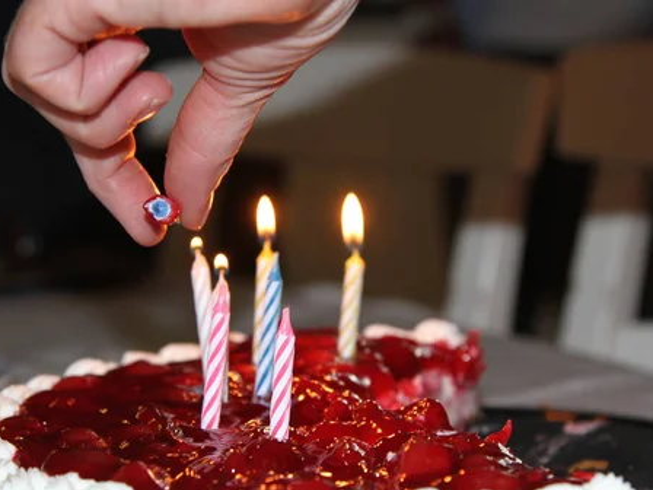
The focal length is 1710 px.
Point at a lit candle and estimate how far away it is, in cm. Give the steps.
Pixel: (217, 353)
Opposite edges: (210, 428), (223, 255)
Span in pixels = √((223 - 210)² + (428 - 255)²) = 173 px
Actual span ≈ 5.8 cm
Distance = focal length · actual span / span in pixels = 1710 · 5.8 / 173 = 57.3 cm
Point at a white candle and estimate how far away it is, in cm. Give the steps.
Pixel: (263, 269)
Opposite edges: (254, 363), (267, 197)
Span in pixels = √((267 - 254)² + (363 - 197)²) = 167 px
Actual span ≈ 6.2 cm
Distance = focal length · actual span / span in pixels = 1710 · 6.2 / 167 = 63.5 cm
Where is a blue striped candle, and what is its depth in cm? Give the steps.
Pixel: (268, 333)
Opposite edges: (260, 400), (279, 254)
Span in pixels = √((279 - 260)² + (400 - 254)²) = 147 px
Actual span ≈ 5.3 cm
Distance = focal length · actual span / span in pixels = 1710 · 5.3 / 147 = 61.7 cm
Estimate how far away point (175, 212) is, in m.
0.557
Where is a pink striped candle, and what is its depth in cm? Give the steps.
Pixel: (201, 298)
Opposite edges: (197, 236), (206, 376)
Span in pixels = √((206 - 197)² + (376 - 236)²) = 140 px
Actual span ≈ 5.0 cm
Distance = focal length · actual span / span in pixels = 1710 · 5.0 / 140 = 61.1 cm
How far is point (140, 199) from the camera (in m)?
0.569
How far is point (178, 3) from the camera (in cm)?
47.7
